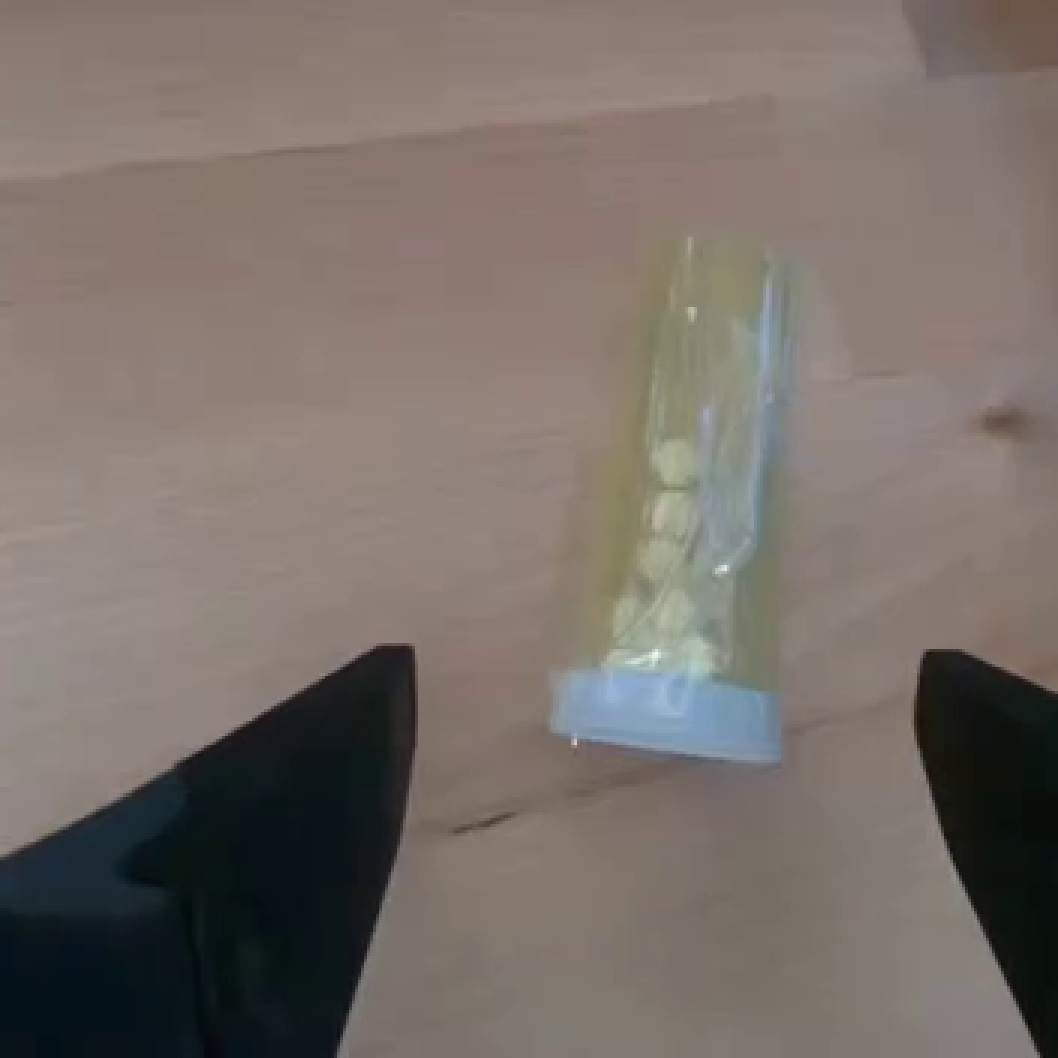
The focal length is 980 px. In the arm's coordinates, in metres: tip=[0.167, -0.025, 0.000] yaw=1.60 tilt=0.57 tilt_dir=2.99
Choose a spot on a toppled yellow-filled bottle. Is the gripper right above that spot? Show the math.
Toppled yellow-filled bottle: pixel (665, 680)
Where the gripper would land: (660, 679)
Error right in the image ≈ 0.001 m
Error up in the image ≈ 0.000 m
Image right, in the arm's axes = (cos(yaw), sin(yaw)) = (cos(1.60), sin(1.60)) = (-0.029, 1.000)
Image up, in the arm's axes = (-sin(yaw), cos(yaw)) = (-1.000, -0.029)
Move = error right × image right + error up × image up = 0.001 × (-0.029, 1.000) + 0.000 × (-1.000, -0.029) = (0.000, 0.001) m
Goal = tip + move = (0.167, -0.025) + (0.000, 0.001) = (0.167, -0.024) m
Distance to move = √(0.000² + 0.001²) = 0.001 m
Lined up (within 0.02 m)? 0.001 < 0.02, so yes
